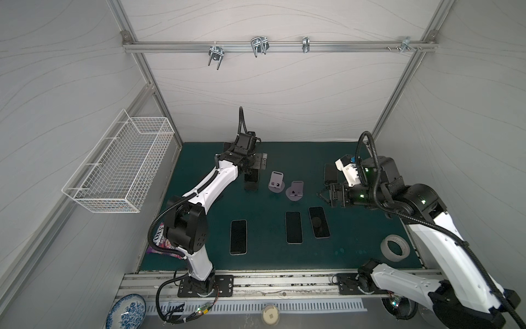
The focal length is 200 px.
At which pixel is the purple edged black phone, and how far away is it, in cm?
(319, 219), 95.0 cm
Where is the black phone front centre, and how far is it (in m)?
(238, 246), 0.846 m
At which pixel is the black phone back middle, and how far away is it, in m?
(250, 176), 1.009 m
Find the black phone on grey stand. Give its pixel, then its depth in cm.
(293, 220), 93.5 cm
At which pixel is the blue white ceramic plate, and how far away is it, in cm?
(129, 311), 68.9 cm
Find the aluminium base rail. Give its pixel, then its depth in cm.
(287, 284), 76.9 cm
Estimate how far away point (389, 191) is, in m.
0.449
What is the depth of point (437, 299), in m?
0.453
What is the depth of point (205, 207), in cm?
46.8
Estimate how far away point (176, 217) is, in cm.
47.3
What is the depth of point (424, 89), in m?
0.858
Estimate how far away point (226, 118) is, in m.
1.133
